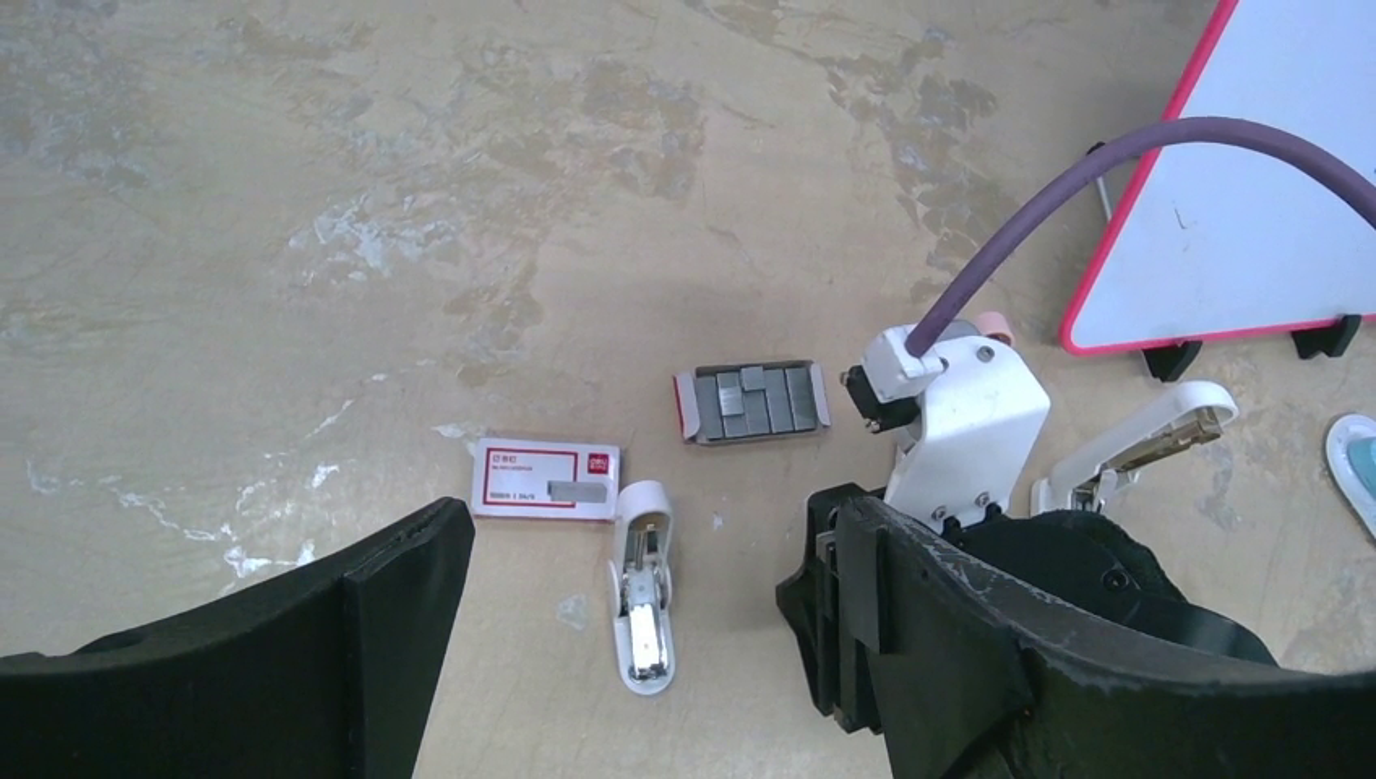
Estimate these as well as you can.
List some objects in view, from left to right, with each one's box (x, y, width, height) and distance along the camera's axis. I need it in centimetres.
- red and white staple box: [471, 438, 149, 83]; 32.8 cm
- silver staple strip: [547, 480, 60, 23]; 33.3 cm
- open box of staples: [675, 360, 156, 85]; 37.0 cm
- silver staple strip: [694, 375, 31, 66]; 37.0 cm
- silver staple strip: [740, 365, 26, 28]; 37.5 cm
- silver staple strip: [743, 388, 28, 47]; 37.6 cm
- silver staple strip: [764, 368, 31, 65]; 37.8 cm
- silver staple strip: [785, 367, 33, 65]; 38.2 cm
- whiteboard with pink frame: [1061, 0, 315, 355]; 38.2 cm

